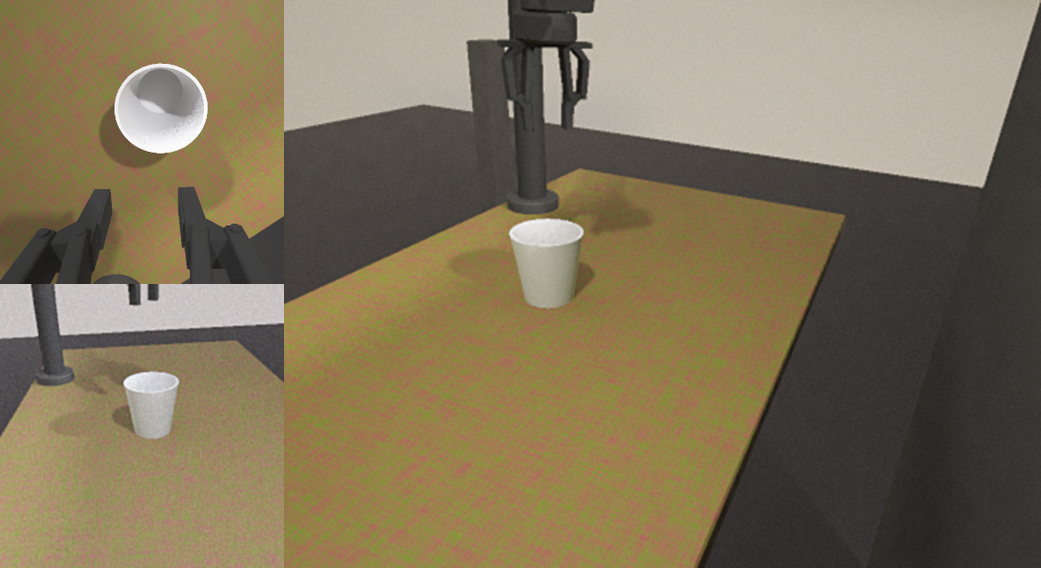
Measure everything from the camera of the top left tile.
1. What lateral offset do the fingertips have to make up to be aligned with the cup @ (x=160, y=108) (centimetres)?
right by 1.0 cm
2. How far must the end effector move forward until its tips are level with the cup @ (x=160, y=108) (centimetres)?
20.1 cm
